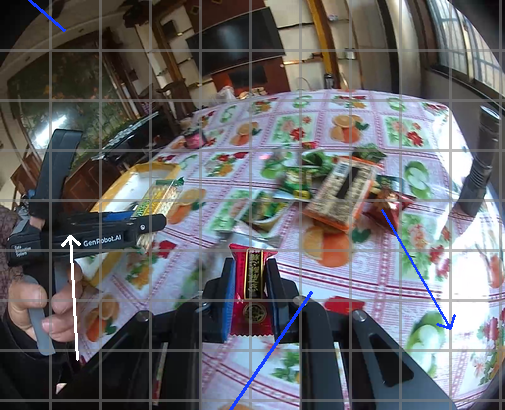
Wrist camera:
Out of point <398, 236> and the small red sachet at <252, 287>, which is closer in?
The small red sachet at <252, 287>.
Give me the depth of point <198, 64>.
2008mm.
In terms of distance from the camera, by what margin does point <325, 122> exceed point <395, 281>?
206mm.
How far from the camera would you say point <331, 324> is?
64mm.
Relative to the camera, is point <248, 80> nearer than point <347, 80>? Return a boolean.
False
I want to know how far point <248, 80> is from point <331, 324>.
2688mm.
